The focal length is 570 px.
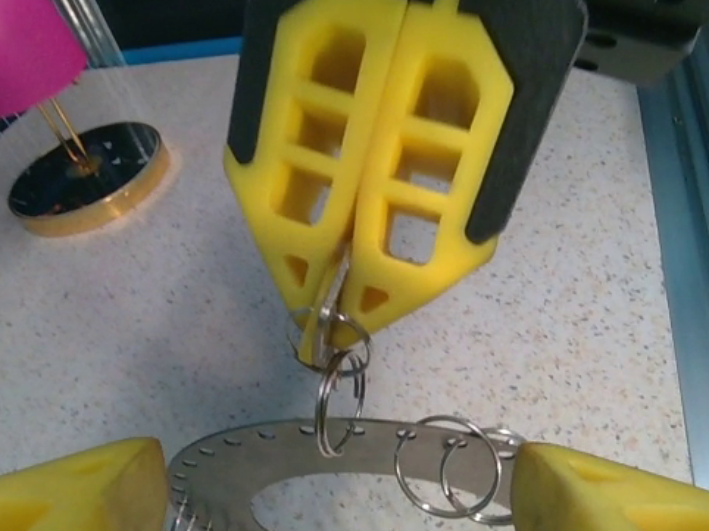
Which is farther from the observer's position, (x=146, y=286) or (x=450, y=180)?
(x=146, y=286)

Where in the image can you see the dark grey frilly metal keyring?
(286, 447)

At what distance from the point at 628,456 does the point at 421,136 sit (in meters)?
0.241

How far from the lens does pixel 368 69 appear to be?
0.298ft

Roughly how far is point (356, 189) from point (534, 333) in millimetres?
259

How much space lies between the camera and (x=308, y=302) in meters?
0.107

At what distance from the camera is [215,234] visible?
455 mm

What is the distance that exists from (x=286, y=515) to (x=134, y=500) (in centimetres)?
22.2

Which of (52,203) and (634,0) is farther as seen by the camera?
(52,203)

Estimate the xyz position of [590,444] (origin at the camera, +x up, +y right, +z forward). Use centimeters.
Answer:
(-8.6, 11.3, 27.9)

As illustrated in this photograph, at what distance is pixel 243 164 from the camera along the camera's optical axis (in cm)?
10.1

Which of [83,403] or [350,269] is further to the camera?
[83,403]

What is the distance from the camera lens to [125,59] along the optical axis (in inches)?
31.93

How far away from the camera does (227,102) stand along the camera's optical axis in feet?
2.012

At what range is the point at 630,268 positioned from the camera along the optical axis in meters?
0.349

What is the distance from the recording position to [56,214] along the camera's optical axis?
0.488 metres

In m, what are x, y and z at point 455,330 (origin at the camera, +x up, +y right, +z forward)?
(-0.038, 0.059, 0.343)

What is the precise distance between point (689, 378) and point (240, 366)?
24.9 cm
